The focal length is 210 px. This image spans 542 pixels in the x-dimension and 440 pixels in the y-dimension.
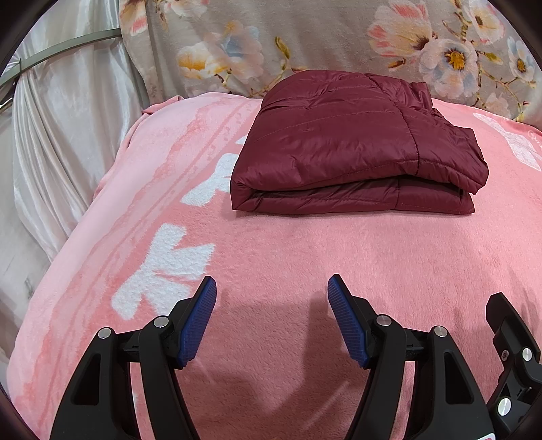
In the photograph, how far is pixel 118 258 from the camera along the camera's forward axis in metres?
0.20

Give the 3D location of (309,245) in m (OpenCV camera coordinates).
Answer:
(0.029, 0.014, 0.161)

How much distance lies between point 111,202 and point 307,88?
1.271ft

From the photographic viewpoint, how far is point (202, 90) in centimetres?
52.7

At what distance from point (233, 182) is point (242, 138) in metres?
0.21

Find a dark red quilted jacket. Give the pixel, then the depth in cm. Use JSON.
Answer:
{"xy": [356, 149], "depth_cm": 14.3}

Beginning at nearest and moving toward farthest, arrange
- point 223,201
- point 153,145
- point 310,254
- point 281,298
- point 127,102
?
point 281,298 → point 310,254 → point 223,201 → point 153,145 → point 127,102

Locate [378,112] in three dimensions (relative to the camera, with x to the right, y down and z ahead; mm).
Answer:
(102, -110, 161)

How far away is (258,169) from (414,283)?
0.15 metres

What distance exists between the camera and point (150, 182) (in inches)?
12.20

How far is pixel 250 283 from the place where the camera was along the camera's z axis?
5.78 inches

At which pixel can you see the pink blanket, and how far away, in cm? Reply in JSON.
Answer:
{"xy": [271, 257], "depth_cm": 16.0}

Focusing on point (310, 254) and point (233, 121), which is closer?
point (310, 254)

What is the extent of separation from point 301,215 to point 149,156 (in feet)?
1.16

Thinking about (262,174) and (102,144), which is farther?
(102,144)

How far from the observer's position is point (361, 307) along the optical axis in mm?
83

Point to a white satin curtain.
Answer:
(61, 135)

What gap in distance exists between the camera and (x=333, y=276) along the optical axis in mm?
113

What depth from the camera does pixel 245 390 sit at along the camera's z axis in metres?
0.09

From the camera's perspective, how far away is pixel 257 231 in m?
0.18
